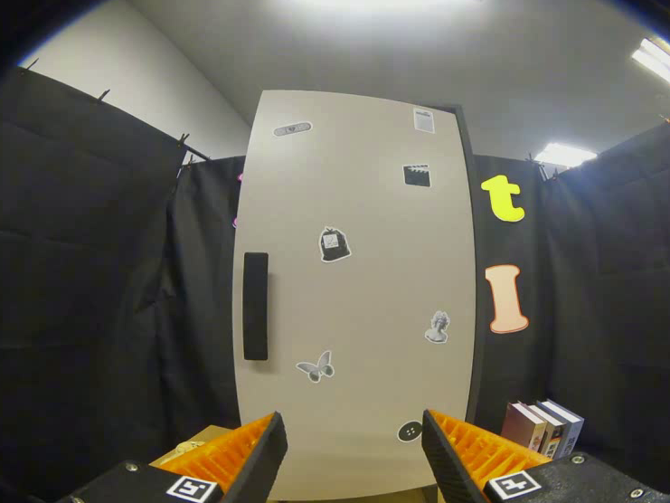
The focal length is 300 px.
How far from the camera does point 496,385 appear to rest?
92.9 cm

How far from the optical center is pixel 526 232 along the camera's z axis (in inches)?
47.27

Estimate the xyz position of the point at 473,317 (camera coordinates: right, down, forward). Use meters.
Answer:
(0.186, 0.097, 0.358)

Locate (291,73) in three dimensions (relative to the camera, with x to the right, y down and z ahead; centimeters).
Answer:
(-39.2, -173.3, 204.1)

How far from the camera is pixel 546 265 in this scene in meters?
1.094

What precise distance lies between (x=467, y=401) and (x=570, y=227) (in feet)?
3.893

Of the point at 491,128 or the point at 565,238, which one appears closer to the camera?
the point at 565,238

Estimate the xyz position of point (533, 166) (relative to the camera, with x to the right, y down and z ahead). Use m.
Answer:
(1.106, -0.609, 1.366)

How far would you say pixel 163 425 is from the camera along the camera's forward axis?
2.695 feet

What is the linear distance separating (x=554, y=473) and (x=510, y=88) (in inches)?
114.77

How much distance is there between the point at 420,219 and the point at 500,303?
95.3 cm

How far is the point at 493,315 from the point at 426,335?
916 mm

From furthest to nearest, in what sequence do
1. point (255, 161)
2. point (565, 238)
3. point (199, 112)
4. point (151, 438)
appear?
point (199, 112) → point (565, 238) → point (151, 438) → point (255, 161)

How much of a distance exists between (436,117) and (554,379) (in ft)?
3.798

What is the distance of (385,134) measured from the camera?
0.401 meters

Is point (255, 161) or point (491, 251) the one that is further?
point (491, 251)

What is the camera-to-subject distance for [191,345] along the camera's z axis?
3.219ft

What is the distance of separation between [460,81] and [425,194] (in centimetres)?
242.8

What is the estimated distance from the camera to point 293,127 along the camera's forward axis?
38.1cm

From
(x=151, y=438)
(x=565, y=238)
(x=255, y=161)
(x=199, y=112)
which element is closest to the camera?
(x=255, y=161)

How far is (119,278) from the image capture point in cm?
90.1

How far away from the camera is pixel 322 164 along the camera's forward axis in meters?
0.373

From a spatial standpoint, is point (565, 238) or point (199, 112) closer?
point (565, 238)
